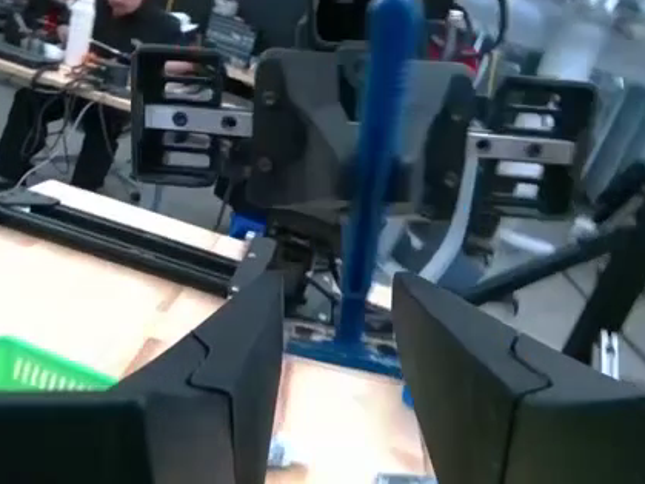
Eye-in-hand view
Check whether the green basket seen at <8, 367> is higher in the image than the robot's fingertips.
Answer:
No
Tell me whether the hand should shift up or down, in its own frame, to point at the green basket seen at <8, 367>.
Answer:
Down
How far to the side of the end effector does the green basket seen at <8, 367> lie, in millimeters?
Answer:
210 millimeters to the left
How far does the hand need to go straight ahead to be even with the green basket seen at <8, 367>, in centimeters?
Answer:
About 18.9 centimeters
